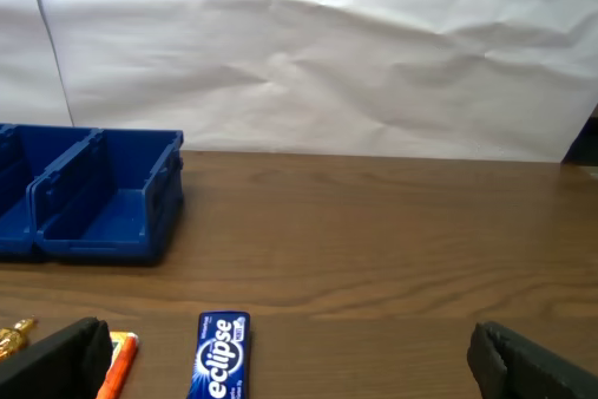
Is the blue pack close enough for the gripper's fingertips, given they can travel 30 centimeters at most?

yes

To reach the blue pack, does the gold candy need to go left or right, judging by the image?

right

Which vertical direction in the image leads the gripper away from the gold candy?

up

